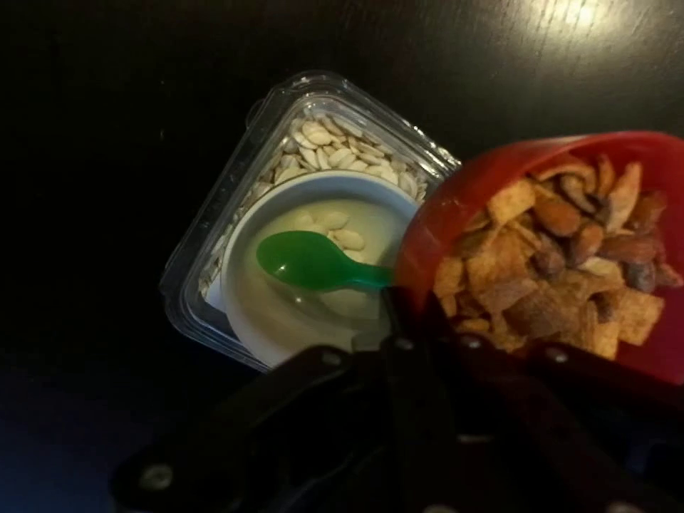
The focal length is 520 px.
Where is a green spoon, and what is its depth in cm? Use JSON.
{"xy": [298, 255], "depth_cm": 29.6}
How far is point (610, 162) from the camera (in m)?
0.179
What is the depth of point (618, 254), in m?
0.184
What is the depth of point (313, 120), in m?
0.321
